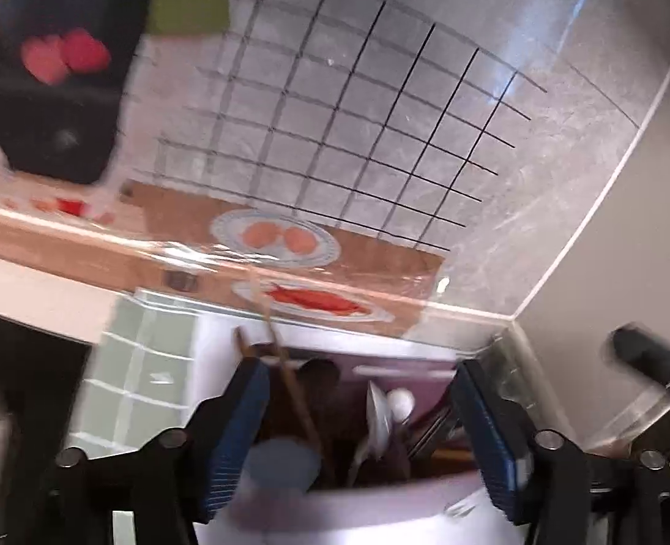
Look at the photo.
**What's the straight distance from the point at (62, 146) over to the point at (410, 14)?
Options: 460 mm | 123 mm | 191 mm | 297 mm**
297 mm

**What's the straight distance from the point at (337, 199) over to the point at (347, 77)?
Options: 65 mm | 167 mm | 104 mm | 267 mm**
104 mm

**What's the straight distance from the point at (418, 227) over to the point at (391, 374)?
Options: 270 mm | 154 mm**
154 mm

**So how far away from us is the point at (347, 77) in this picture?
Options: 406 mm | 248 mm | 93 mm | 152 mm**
248 mm

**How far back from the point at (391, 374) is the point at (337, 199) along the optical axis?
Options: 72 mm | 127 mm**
72 mm

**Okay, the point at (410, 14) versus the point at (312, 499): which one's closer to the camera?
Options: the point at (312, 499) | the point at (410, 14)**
the point at (312, 499)

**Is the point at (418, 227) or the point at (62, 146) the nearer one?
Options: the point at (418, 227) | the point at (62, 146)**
the point at (62, 146)

